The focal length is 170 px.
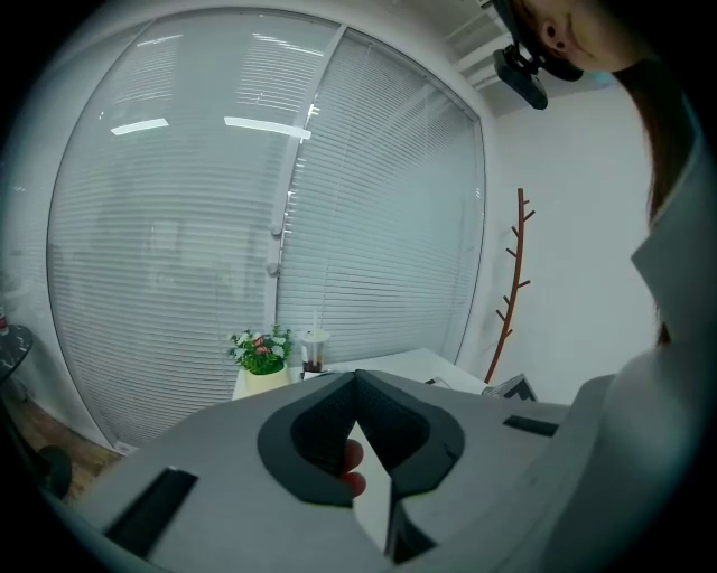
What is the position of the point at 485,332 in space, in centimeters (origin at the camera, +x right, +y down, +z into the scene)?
(93.2, 34.3, 104.7)

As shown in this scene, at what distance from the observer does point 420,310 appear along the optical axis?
0.760 m

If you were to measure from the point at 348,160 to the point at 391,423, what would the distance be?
661mm

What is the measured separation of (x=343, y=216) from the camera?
0.534m

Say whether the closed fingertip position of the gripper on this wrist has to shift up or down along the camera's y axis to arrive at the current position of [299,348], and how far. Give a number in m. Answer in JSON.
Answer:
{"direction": "down", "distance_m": 0.145}

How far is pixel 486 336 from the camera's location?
3.411ft

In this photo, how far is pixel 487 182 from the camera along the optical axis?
84.3cm

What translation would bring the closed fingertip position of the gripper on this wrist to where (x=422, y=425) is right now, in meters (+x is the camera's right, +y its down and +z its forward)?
(0.016, 0.000, -0.059)

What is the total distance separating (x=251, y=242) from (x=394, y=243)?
494mm

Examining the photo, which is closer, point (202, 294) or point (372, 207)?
point (202, 294)

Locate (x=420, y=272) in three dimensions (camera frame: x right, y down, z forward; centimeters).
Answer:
(27.5, -6.1, 72.0)

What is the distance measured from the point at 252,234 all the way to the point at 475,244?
1.114 metres

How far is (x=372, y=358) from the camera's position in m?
0.643

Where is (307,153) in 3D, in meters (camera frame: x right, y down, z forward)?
(-0.160, -0.418, 0.440)

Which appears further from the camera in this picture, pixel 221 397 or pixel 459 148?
pixel 459 148

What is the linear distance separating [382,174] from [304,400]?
695mm

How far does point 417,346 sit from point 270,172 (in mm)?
925

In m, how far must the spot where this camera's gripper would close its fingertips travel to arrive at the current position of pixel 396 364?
0.583

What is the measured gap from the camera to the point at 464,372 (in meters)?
0.574

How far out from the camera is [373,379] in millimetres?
90

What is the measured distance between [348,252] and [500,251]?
1.110 meters

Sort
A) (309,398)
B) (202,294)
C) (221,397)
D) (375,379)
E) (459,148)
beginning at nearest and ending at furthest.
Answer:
(309,398)
(375,379)
(202,294)
(221,397)
(459,148)

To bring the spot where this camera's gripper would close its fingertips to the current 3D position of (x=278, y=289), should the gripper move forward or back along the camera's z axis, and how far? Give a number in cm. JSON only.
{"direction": "forward", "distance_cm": 37.7}

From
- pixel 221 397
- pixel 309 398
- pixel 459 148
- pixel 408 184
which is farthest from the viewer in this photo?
pixel 459 148

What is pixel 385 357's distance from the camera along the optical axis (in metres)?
0.665

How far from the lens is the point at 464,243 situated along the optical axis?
0.833m

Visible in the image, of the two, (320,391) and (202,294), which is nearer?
(320,391)
